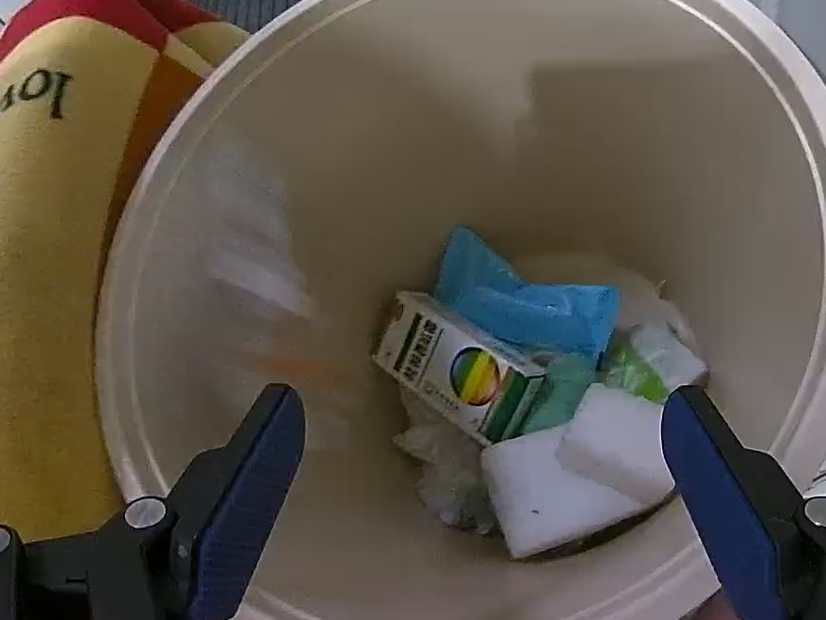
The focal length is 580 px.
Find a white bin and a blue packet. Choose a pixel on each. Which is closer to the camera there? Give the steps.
White bin: pixel (544, 91), depth ≈ 27.2 cm
Blue packet: pixel (481, 287), depth ≈ 37.8 cm
Comparison: 27.2 < 37.8
Closer: white bin
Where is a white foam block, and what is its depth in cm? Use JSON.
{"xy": [612, 445], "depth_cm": 25.5}
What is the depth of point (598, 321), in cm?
35.6
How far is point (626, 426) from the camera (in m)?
0.259
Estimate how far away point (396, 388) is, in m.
0.382
